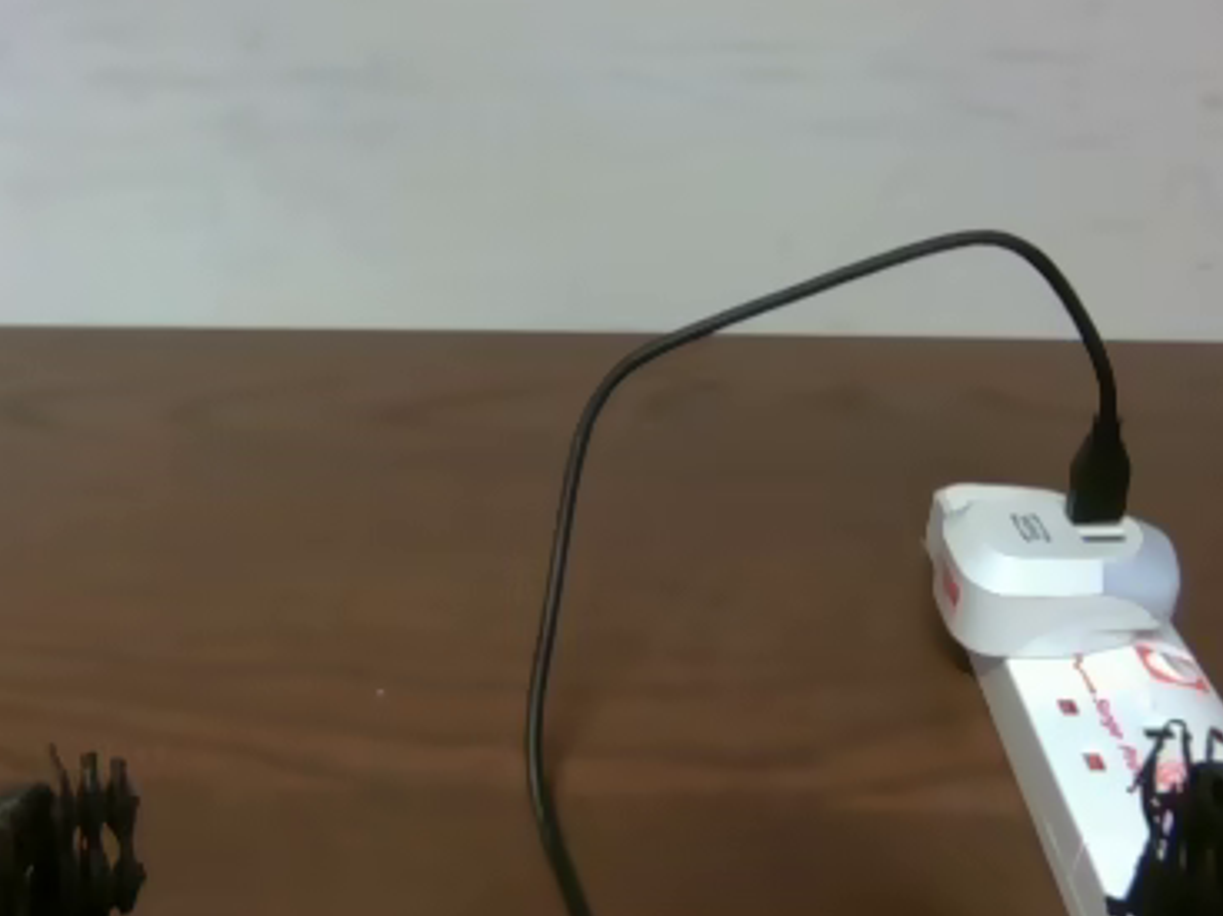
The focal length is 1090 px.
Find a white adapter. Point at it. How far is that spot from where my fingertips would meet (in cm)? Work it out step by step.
Where the fingertips would meet: pixel (597, 881), depth: about 9.5 cm
White adapter: pixel (1058, 591), depth: about 32.5 cm
Forward = object depth - fingertip depth = 32.5 - 9.5 = 23.0 cm
Right of the fingertips: about 13.8 cm
Down from the fingertips: about -0.3 cm
Distance = sqrt(forward^2 + right^2 + down^2) = sqrt(23.0^2 + 13.8^2 + (-0.3)^2) = 26.8 cm
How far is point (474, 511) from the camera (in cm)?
45.6
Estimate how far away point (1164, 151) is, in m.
0.558
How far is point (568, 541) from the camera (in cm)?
41.3
